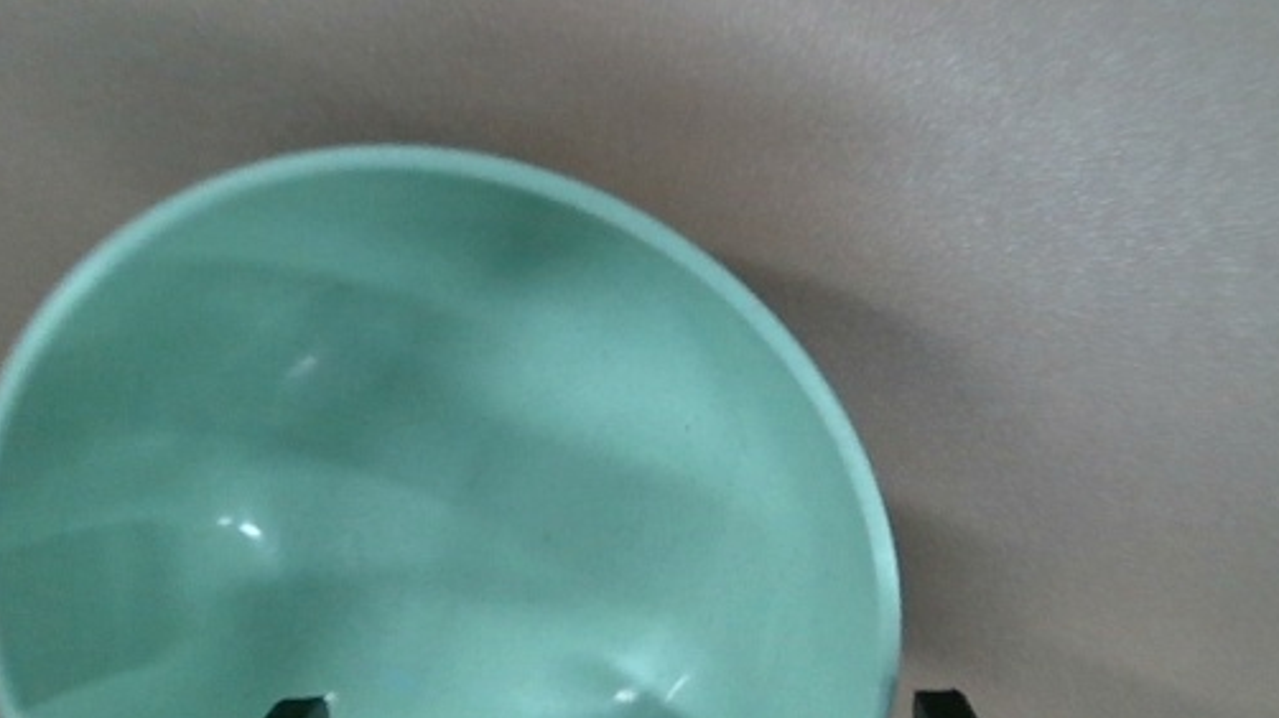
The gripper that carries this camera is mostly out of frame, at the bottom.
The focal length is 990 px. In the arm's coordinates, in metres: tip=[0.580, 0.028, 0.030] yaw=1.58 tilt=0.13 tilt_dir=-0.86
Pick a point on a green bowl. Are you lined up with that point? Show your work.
Green bowl: at (434, 525)
Where the gripper would land: (648, 630)
Offset right in the picture ~ -0.042 m
Offset up in the picture ~ 0.019 m
Picture right, in the arm's axes = (cos(yaw), sin(yaw)) = (cos(1.58), sin(1.58)) = (-0.009, 1.000)
Picture up, in the arm's axes = (-sin(yaw), cos(yaw)) = (-1.000, -0.009)
Move = offset right * picture right + offset up * picture up = -0.042 * (-0.009, 1.000) + 0.019 * (-1.000, -0.009) = (-0.019, -0.042) m
Goal = tip + move = (0.580, 0.028) + (-0.019, -0.042) = (0.561, -0.014) m
Distance to move = sqrt((-0.019)**2 + (-0.042)**2) = 0.046 m
Lined up (within 0.02 m)? 0.046 >= 0.02, so no
